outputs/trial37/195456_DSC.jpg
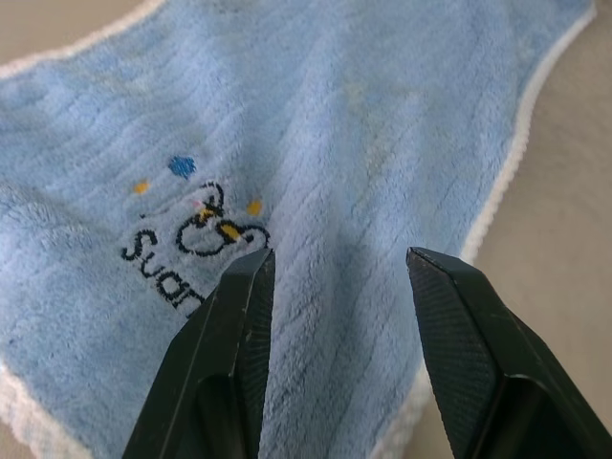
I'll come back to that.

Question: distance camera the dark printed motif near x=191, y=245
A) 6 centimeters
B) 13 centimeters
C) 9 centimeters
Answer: B)

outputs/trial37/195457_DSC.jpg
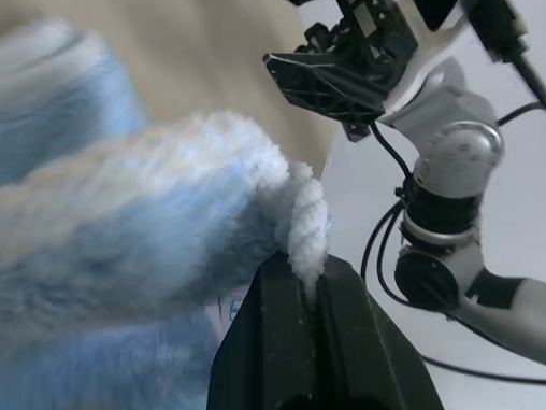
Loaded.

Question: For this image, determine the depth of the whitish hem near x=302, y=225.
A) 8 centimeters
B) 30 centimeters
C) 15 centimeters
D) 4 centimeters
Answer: A)

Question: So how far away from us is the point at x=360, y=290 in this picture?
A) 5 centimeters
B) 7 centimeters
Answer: B)

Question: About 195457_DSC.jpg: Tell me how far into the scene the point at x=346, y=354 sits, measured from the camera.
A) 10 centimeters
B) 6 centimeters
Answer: B)

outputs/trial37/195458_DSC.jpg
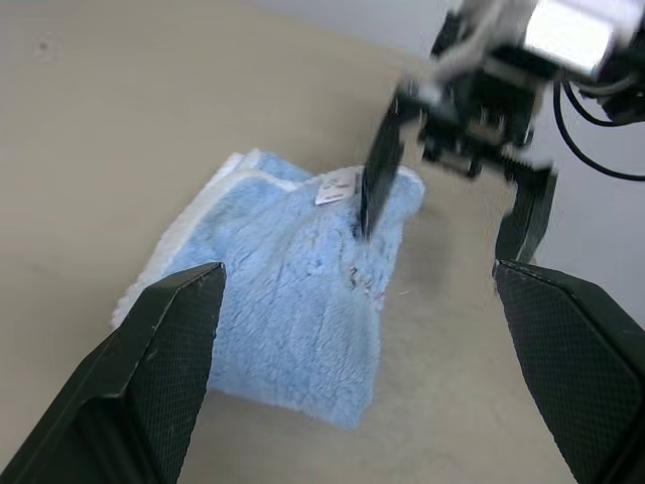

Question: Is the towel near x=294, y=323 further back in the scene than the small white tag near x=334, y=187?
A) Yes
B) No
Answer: B)

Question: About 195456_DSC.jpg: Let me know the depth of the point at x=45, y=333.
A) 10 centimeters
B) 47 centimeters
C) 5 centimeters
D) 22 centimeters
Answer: A)

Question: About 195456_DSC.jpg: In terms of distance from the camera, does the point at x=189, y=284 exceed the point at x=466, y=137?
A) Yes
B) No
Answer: B)

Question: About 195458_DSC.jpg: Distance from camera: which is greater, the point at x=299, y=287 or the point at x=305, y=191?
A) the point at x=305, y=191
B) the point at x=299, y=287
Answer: A)

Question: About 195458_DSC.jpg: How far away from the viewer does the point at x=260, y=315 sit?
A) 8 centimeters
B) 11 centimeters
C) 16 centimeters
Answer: C)

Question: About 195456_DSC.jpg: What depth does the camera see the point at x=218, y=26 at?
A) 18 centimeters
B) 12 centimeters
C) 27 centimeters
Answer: A)

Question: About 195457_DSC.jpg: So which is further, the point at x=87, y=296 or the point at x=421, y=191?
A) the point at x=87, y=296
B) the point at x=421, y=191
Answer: B)

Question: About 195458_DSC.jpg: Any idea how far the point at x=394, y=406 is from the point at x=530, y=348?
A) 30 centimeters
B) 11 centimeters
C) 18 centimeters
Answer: B)

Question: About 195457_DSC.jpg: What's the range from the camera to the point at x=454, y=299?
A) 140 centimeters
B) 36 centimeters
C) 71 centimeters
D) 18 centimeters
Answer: B)

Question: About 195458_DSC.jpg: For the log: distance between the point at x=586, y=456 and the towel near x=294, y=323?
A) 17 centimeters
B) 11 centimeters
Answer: B)

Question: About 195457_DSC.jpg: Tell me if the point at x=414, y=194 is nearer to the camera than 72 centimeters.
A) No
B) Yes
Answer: B)

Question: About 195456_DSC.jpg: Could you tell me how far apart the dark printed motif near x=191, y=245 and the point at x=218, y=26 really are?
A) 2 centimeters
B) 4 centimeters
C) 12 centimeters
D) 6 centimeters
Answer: C)

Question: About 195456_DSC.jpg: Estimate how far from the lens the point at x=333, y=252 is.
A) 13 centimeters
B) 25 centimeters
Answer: A)

